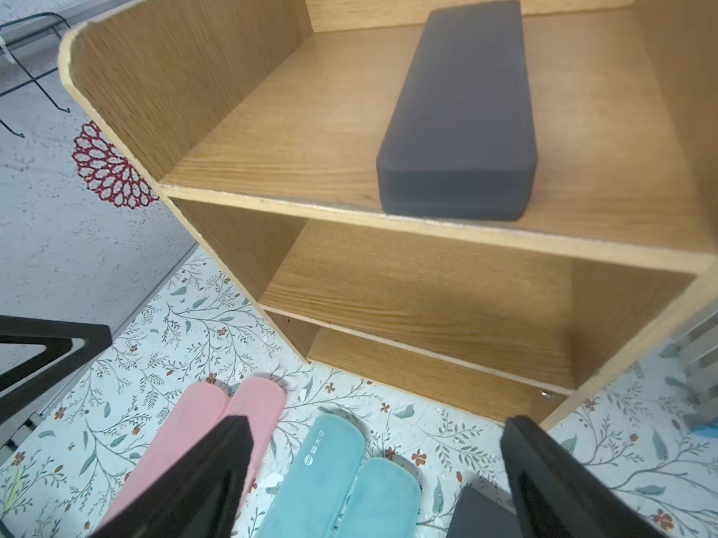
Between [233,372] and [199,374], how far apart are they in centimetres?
6.0

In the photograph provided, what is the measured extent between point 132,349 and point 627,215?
703mm

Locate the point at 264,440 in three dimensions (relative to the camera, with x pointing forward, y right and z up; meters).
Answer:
(0.425, -0.128, -0.220)

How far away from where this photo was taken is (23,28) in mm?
440

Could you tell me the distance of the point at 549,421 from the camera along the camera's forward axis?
0.948 feet

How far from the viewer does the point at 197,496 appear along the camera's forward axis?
76 mm

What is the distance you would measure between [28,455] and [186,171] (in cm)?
56.9

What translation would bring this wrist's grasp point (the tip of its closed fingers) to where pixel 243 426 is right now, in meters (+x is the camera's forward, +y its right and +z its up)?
(0.003, -0.042, 0.003)

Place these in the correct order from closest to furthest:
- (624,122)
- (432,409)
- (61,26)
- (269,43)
(624,122), (269,43), (432,409), (61,26)

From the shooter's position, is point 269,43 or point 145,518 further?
point 269,43

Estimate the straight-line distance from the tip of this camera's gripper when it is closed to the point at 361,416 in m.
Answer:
0.353

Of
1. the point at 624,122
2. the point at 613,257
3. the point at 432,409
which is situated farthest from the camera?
the point at 432,409

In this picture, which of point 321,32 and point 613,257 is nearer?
point 613,257

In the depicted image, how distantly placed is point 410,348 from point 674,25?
0.264 m

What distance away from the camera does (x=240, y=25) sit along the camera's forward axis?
0.250 metres

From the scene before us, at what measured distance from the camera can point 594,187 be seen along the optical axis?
0.436 ft

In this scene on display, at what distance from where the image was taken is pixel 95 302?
63.3 centimetres

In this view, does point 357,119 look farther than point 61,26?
No

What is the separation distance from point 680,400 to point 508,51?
1.436 feet

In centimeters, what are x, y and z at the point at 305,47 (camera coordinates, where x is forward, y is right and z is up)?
(31.3, -5.4, 21.4)

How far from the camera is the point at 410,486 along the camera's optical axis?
1.176 ft

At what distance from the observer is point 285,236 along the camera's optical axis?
36.4 centimetres

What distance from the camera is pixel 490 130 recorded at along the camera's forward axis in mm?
131

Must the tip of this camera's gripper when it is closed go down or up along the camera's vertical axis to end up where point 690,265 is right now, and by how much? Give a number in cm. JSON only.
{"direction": "up", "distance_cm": 5.1}

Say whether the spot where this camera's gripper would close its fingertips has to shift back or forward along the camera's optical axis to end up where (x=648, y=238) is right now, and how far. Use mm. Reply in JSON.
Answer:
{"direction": "forward", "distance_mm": 18}

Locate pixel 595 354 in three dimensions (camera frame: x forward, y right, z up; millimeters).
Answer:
(197, 162, -54)

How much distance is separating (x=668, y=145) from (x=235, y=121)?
0.277 m
